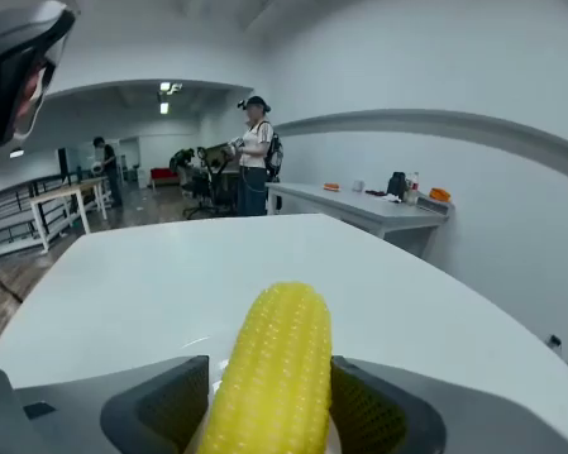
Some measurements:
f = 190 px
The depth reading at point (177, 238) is 0.34 m.
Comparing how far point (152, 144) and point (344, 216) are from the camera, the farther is point (152, 144).
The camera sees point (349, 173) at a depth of 2.08 m.
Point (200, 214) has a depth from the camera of 3.14 m.
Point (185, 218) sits 2.88 m from the camera.
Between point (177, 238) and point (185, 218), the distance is 2.90 m.
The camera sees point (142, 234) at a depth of 0.34 m.
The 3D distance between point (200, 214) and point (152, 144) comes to 4.40 m.
